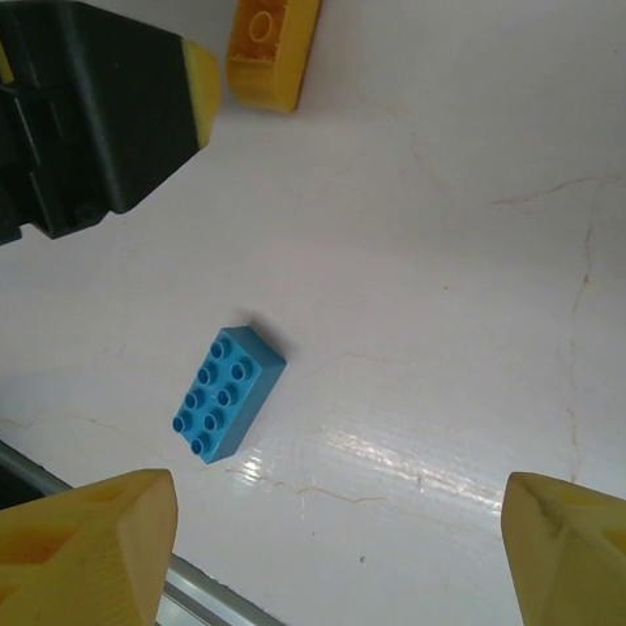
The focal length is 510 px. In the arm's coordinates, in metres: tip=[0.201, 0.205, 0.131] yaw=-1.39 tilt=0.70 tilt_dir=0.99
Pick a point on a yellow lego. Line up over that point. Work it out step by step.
Yellow lego: at (273, 31)
Going straight down, the gripper lands at: (502, 399)
Offset right in the image ≈ -0.093 m
Offset up in the image ≈ 0.156 m
Image right, in the arm's axes = (cos(yaw), sin(yaw)) = (cos(-1.39), sin(-1.39)) = (0.180, -0.984)
Image up, in the arm's axes = (-sin(yaw), cos(yaw)) = (0.984, 0.180)
Move = offset right × image right + offset up × image up = -0.093 × (0.180, -0.984) + 0.156 × (0.984, 0.180) = (0.137, 0.120) m
Goal = tip + move = (0.201, 0.205) + (0.137, 0.120) = (0.338, 0.325) m
Length of the move = √(0.137² + 0.120²) = 0.182 m
Lined up to begin with (within 0.02 m)? 0.182 ≥ 0.02, so no
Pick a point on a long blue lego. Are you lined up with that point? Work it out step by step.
Long blue lego: at (240, 371)
Going straight down, the gripper lands at: (502, 399)
Offset right in the image ≈ -0.116 m
Offset up in the image ≈ 0.005 m
Image right, in the arm's axes = (cos(yaw), sin(yaw)) = (cos(-1.39), sin(-1.39)) = (0.180, -0.984)
Image up, in the arm's axes = (-sin(yaw), cos(yaw)) = (0.984, 0.180)
Move = offset right × image right + offset up × image up = -0.116 × (0.180, -0.984) + 0.005 × (0.984, 0.180) = (-0.016, 0.115) m
Goal = tip + move = (0.201, 0.205) + (-0.016, 0.115) = (0.185, 0.320) m
Length of the move = √((-0.016)² + 0.115²) = 0.116 m
Lined up (within 0.02 m)? 0.116 ≥ 0.02, so no
